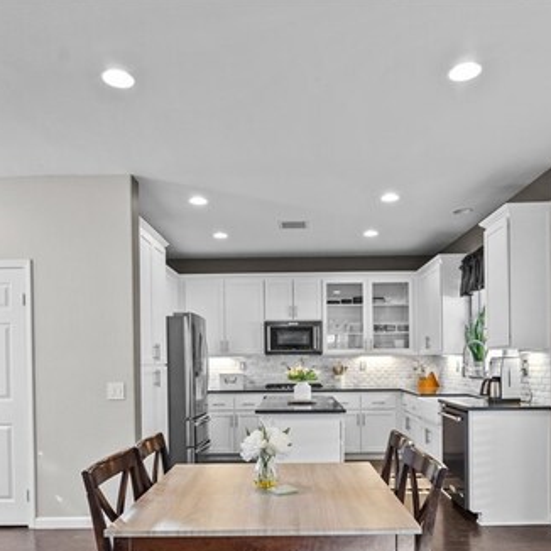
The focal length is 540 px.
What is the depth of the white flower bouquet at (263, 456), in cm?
222.9
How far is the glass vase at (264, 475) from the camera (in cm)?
224.2
